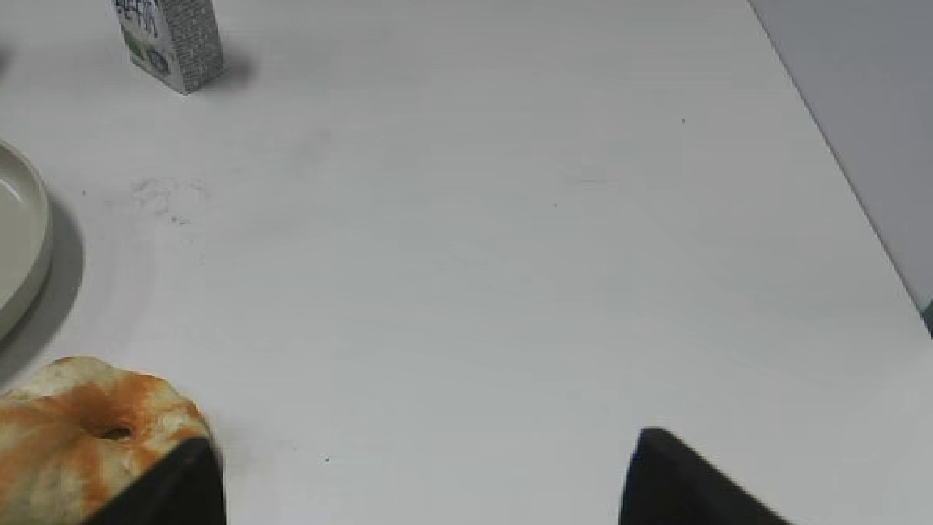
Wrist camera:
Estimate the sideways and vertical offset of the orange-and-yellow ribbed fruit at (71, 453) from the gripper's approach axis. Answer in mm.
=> Left: 150 mm; down: 110 mm
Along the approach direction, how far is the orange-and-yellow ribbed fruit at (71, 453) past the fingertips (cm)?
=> 18.7 cm
